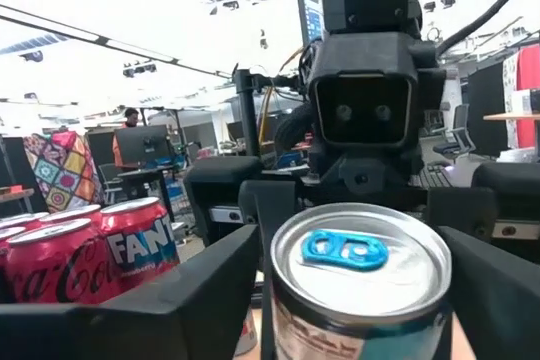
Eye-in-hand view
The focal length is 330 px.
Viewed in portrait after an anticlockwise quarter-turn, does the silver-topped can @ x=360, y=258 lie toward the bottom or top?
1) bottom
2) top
2)
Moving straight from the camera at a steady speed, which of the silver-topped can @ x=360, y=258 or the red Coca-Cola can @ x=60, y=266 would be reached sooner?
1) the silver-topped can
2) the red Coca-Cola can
1)
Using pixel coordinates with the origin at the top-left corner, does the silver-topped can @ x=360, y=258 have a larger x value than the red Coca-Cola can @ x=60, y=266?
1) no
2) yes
2)
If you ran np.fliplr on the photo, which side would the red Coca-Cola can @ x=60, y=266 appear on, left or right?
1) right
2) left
1)
